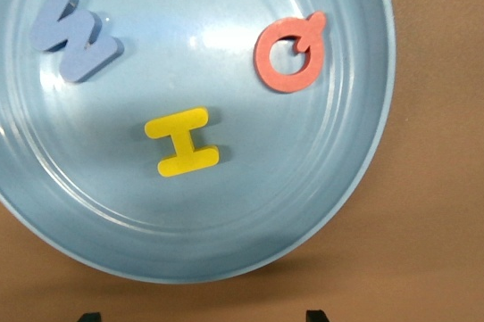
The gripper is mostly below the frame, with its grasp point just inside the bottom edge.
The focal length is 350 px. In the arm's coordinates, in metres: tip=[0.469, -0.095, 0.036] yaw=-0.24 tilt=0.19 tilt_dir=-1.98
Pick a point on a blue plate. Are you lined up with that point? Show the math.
Blue plate: pixel (63, 152)
Spot straight below the gripper: (211, 269)
Error right in the picture ≈ -0.074 m
Error up in the picture ≈ 0.071 m
Picture right, in the arm's axes = (cos(yaw), sin(yaw)) = (cos(-0.24), sin(-0.24)) = (0.971, -0.238)
Picture up, in the arm's axes = (-sin(yaw), cos(yaw)) = (0.238, 0.971)
Move = error right × picture right + error up × picture up = -0.074 × (0.971, -0.238) + 0.071 × (0.238, 0.971) = (-0.055, 0.087) m
New position = tip + move = (0.469, -0.095) + (-0.055, 0.087) = (0.414, -0.008) m
Length of the move = √((-0.055)² + 0.087²) = 0.103 m
Lined up (within 0.02 m)? 0.103 ≥ 0.02, so no
